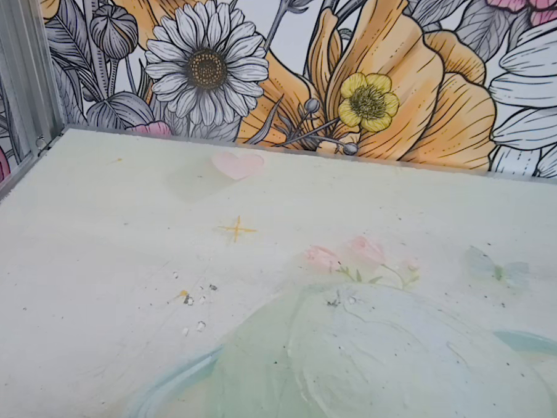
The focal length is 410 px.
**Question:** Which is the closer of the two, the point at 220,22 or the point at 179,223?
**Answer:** the point at 179,223

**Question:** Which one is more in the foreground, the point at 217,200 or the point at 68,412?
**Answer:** the point at 68,412

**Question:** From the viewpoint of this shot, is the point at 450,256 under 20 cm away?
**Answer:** no

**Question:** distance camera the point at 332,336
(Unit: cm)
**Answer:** 26.5 cm

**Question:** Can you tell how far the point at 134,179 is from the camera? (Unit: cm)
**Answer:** 37.7 cm

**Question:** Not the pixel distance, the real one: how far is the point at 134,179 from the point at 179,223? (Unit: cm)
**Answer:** 7.7 cm

